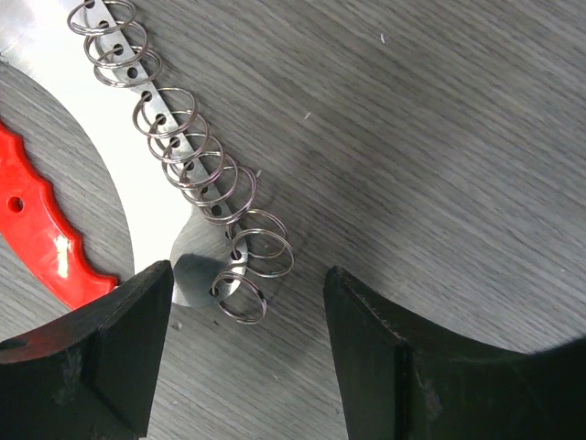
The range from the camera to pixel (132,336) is 10 cm.
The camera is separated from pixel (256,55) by 14 cm.
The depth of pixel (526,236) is 15 cm.
